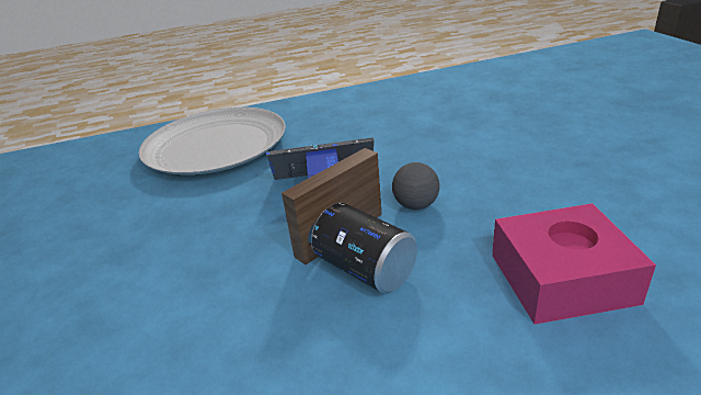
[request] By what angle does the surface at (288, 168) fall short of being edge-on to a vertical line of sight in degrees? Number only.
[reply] 31
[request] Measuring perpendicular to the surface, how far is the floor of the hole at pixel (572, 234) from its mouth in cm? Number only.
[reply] 1.6
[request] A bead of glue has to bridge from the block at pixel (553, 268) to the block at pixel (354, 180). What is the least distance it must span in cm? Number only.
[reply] 16.7
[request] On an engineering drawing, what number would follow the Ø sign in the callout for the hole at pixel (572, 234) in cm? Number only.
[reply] 5.1
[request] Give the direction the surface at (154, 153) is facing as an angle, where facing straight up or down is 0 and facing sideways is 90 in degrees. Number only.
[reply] 25
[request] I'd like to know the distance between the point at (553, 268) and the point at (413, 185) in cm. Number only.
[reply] 22.0
